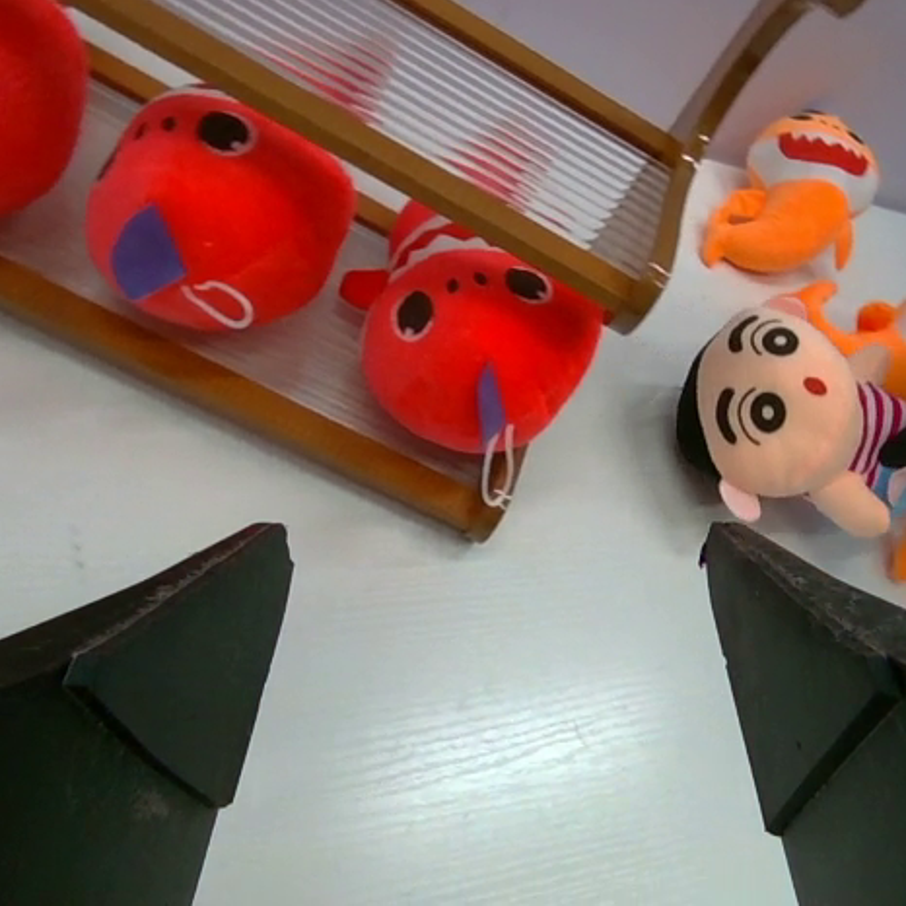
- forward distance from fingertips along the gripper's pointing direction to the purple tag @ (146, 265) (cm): 15.9
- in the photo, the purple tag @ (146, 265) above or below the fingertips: above
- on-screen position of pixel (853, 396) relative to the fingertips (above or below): above
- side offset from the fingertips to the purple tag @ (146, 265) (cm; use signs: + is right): -14.1
